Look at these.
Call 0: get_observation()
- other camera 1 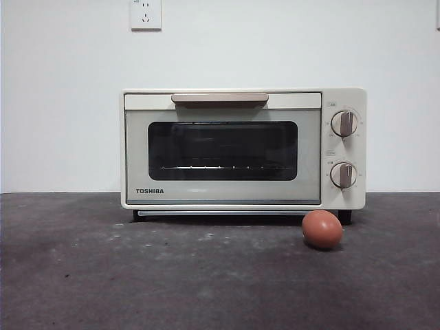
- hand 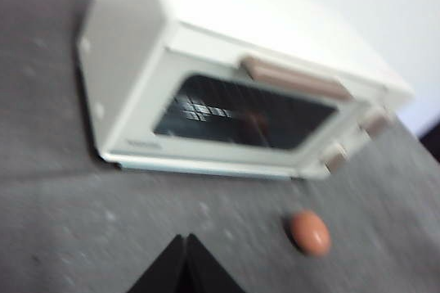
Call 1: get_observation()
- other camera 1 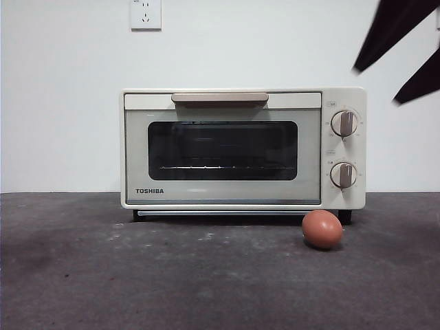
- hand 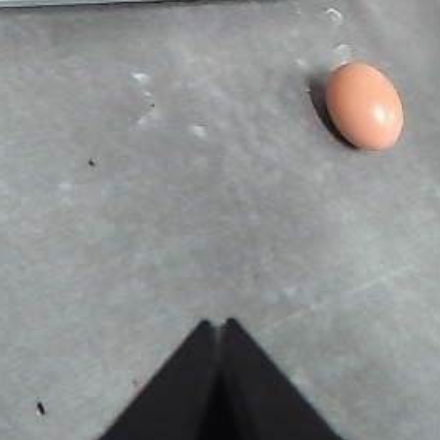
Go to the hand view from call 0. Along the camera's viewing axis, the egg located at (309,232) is 48cm out.
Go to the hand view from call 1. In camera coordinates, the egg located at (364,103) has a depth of 47cm.
